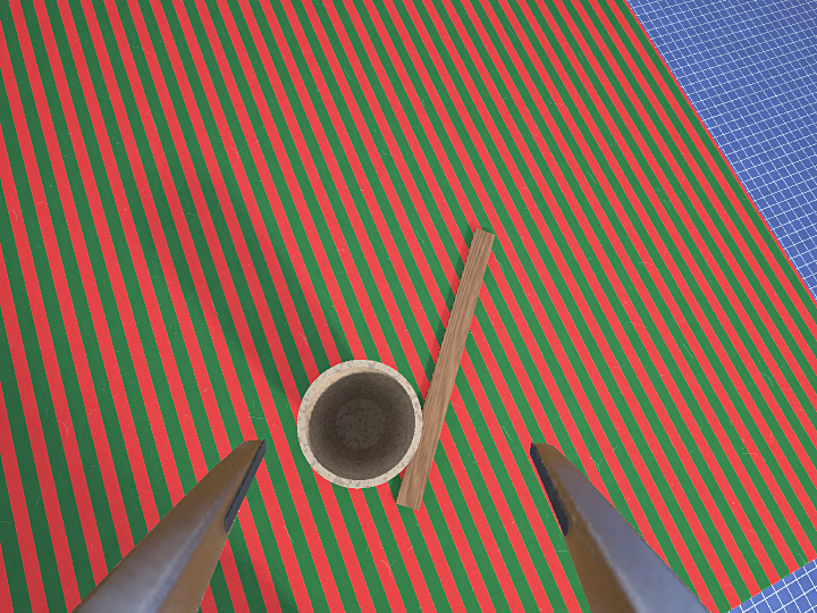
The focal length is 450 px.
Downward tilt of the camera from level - 74 degrees
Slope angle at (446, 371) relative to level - 0 degrees
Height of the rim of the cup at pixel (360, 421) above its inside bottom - 8.1 centimeters
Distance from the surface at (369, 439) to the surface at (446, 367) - 7.6 centimeters
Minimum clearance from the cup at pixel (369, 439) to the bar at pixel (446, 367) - 1.8 centimeters
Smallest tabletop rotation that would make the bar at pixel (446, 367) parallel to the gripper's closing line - 74 degrees
